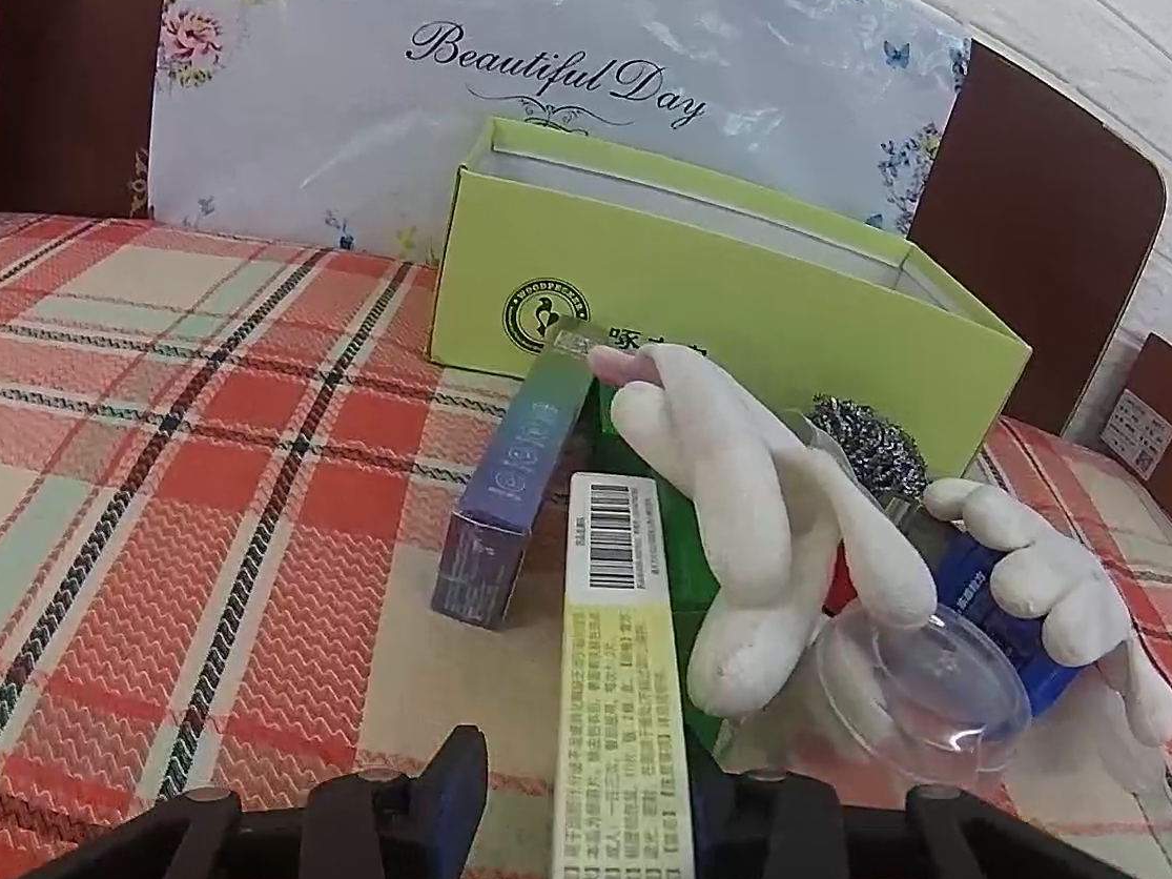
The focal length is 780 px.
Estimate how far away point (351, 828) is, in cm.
8.5
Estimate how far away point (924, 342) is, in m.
0.320
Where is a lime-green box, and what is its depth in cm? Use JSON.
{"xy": [792, 293], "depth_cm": 30.7}
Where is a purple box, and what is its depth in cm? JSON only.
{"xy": [493, 516], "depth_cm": 20.2}
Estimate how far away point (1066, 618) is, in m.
0.196
